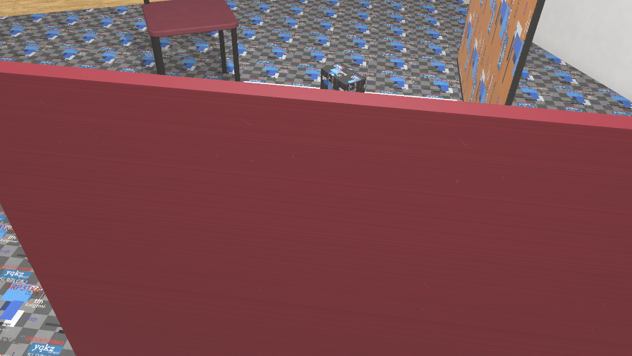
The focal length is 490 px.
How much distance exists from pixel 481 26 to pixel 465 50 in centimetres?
16.9

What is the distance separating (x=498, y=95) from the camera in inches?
33.64

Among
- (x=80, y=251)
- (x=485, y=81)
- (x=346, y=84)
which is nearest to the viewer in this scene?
(x=80, y=251)

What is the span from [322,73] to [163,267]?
0.766 metres

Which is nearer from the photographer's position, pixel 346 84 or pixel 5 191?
pixel 5 191

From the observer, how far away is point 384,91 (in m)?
2.902

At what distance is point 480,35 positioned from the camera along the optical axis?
1.084 m

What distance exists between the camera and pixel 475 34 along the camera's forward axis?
45.09 inches

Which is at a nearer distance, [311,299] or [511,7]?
[311,299]

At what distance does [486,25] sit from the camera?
1.035m

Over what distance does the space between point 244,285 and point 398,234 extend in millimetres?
187

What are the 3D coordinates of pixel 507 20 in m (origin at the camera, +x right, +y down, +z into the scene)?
(0.334, -0.275, 0.857)

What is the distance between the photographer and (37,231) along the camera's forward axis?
0.531m

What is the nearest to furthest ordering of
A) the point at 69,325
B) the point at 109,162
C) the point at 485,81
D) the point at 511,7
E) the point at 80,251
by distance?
the point at 109,162 < the point at 80,251 < the point at 69,325 < the point at 511,7 < the point at 485,81

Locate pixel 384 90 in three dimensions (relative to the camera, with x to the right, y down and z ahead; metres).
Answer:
(0.408, -0.521, 2.916)

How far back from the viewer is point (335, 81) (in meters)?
1.164

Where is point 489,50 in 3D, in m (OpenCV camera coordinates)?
(0.343, -0.251, 0.970)

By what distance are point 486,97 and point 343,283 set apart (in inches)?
23.02

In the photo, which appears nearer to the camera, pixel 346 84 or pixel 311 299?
pixel 311 299

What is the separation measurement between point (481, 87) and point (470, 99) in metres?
0.100

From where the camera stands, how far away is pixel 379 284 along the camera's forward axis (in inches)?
20.33

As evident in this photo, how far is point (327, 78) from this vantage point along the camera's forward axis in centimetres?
118.7

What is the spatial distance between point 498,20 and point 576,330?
2.023ft
